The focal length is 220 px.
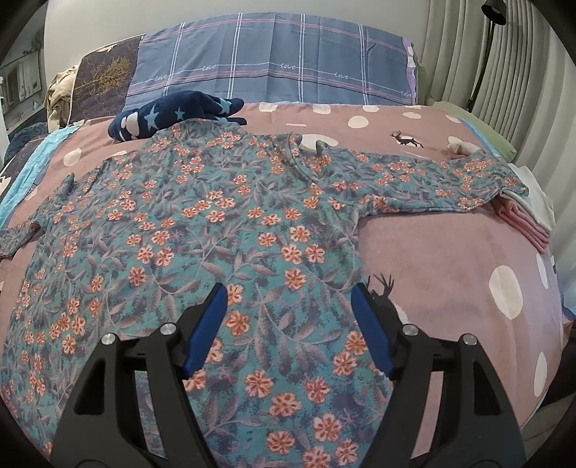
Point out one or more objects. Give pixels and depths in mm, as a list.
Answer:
- navy star-patterned garment (173, 115): 354 mm
- pink dotted bed cover (450, 274): 182 mm
- plaid pillow (288, 68): 801 mm

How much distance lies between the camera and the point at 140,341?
0.065 metres

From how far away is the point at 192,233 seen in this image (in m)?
0.208

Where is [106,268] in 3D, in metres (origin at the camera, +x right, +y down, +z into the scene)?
(-0.174, 0.037, 0.159)

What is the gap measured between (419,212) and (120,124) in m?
0.670

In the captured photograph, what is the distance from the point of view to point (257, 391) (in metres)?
0.117

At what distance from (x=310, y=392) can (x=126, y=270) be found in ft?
0.596

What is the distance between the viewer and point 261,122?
64.3 centimetres

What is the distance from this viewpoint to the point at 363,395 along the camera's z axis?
4.65 inches

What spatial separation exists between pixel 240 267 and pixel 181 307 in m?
0.061

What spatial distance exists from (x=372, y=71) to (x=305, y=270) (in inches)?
44.19

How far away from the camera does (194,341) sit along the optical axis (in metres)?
0.069

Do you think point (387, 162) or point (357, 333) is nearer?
point (357, 333)

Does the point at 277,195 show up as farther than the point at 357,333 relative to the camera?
Yes

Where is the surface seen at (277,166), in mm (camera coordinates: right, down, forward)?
(-13, -87, 300)

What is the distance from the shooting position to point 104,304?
13.6 centimetres

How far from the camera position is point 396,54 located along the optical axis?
0.807m

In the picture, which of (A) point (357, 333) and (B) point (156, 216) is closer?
(A) point (357, 333)
